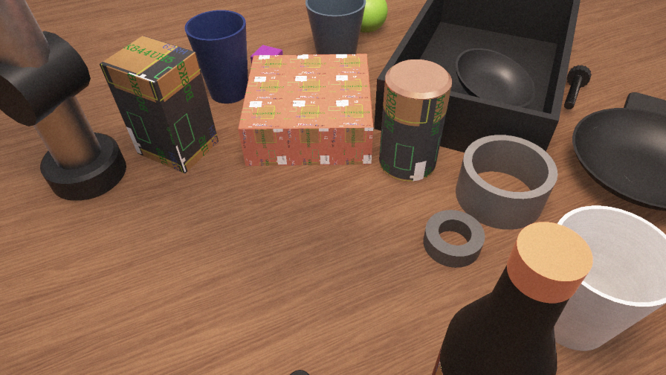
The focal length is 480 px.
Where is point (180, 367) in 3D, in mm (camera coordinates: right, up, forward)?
(-128, -151, 403)

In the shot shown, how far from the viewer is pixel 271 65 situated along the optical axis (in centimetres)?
60.8

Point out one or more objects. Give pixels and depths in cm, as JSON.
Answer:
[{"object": "box", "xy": [307, 111], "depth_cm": 54.3}, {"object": "bolt", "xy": [576, 82], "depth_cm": 63.7}, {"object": "cup", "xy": [335, 27], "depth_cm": 65.6}]

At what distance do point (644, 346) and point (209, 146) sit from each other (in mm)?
487

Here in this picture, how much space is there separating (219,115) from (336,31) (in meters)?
0.20

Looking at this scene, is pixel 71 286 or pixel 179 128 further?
pixel 179 128

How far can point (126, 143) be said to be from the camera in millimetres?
597

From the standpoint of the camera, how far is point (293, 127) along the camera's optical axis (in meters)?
0.52

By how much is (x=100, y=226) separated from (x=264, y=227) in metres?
0.17

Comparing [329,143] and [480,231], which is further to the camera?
[329,143]

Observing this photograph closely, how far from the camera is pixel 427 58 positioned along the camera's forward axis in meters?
0.71

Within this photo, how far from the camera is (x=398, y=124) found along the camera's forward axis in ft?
1.60

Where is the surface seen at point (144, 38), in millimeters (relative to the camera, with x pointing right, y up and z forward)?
(-206, 163, 524)

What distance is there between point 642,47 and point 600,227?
0.48 meters

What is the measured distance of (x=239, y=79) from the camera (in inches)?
24.76

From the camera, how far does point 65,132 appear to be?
0.48m

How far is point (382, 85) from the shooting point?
0.56 metres

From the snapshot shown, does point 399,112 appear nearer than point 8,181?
Yes
